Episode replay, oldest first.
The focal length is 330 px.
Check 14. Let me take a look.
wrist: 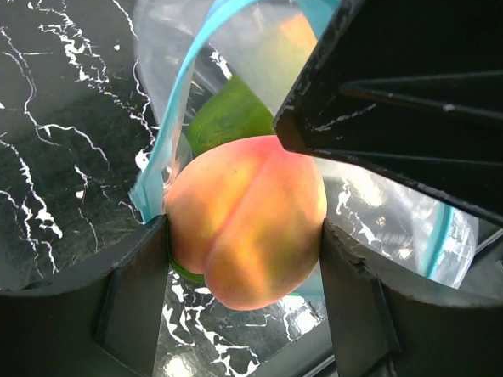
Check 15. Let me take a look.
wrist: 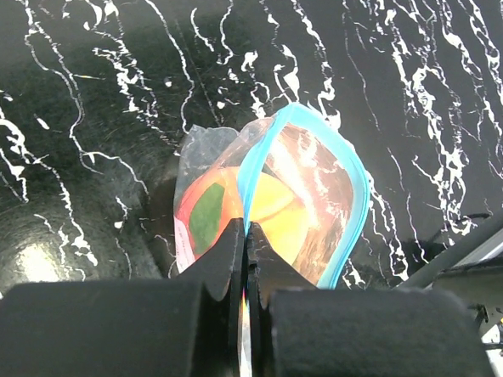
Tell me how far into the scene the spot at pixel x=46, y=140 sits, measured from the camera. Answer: around 250 millimeters
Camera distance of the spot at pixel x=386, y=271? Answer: around 370 millimeters
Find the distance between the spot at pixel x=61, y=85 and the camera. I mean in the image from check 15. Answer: around 254 millimeters
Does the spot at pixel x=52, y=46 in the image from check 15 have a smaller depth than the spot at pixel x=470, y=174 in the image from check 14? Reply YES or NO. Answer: NO
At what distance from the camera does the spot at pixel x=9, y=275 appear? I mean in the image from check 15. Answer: around 240 millimeters
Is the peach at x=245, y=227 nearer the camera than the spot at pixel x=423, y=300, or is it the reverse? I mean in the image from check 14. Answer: the spot at pixel x=423, y=300
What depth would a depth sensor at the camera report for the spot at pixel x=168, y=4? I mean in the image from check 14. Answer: around 284 millimeters
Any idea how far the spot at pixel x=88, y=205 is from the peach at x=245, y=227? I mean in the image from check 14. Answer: around 189 millimeters
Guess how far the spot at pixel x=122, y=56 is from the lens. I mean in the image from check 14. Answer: around 276 millimeters
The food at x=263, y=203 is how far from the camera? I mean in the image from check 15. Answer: around 167 millimeters
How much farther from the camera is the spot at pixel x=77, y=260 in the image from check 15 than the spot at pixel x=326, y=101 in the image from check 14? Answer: 174 millimeters
